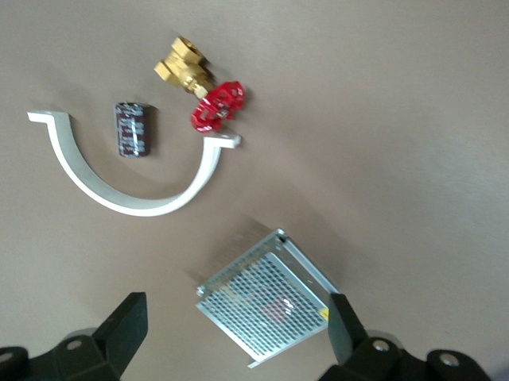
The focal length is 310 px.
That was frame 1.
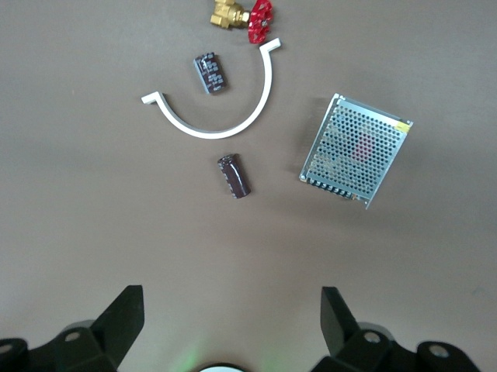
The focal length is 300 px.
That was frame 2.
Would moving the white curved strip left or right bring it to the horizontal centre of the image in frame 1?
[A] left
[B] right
B
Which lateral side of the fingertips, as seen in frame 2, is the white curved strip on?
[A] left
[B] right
A
